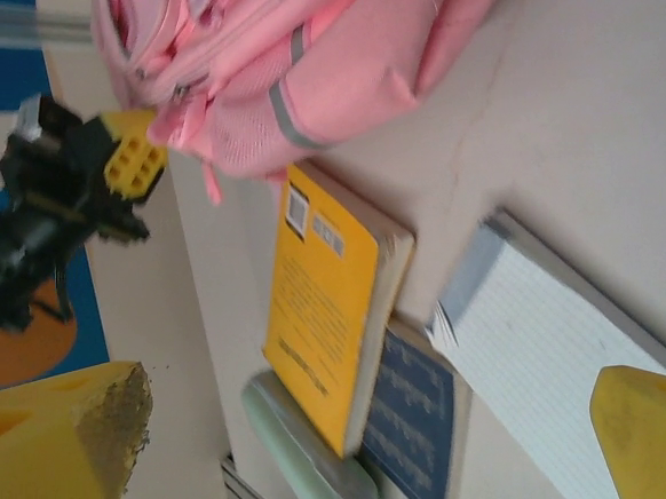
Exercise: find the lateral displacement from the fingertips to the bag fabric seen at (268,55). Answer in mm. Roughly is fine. 53 mm to the left.
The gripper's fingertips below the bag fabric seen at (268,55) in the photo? Yes.
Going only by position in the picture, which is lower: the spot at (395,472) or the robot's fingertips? The spot at (395,472).
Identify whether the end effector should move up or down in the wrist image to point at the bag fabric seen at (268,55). Up.
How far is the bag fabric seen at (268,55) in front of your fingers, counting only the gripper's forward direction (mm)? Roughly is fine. 181 mm.
